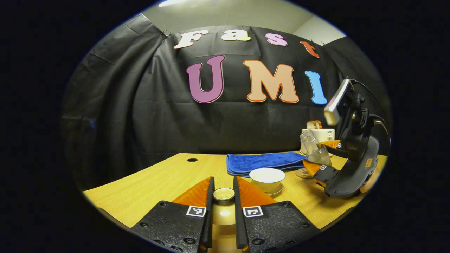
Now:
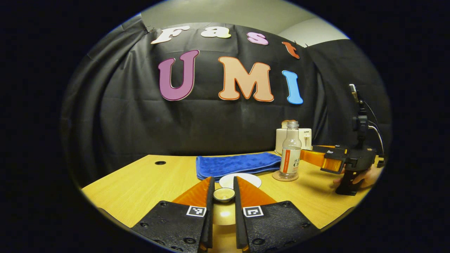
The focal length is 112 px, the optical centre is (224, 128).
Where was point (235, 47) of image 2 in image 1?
[257, 50]
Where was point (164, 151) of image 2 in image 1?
[196, 149]
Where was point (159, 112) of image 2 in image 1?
[190, 113]
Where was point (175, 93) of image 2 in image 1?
[206, 96]
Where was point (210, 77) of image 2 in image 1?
[237, 80]
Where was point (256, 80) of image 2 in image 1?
[281, 82]
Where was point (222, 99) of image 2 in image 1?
[250, 101]
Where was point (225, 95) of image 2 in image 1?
[253, 97]
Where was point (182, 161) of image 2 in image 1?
[213, 158]
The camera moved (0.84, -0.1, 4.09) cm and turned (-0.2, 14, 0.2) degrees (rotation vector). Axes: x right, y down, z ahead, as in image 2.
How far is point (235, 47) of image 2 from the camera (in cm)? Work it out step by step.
Same point in image 1: (257, 50)
Lens distortion: too large to triangulate
Estimated depth ~ 55.6 cm
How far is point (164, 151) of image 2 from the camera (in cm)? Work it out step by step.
Same point in image 1: (196, 149)
Lens distortion: too large to triangulate
Estimated depth ~ 55.9 cm
